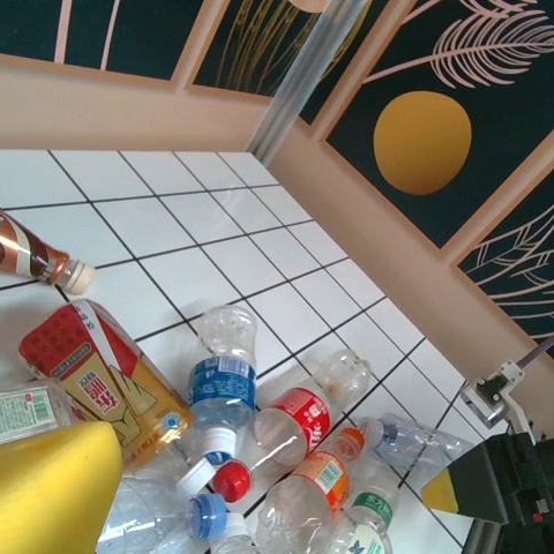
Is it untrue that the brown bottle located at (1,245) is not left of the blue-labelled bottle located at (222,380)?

Yes.

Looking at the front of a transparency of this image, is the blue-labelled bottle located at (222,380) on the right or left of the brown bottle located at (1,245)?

Right.

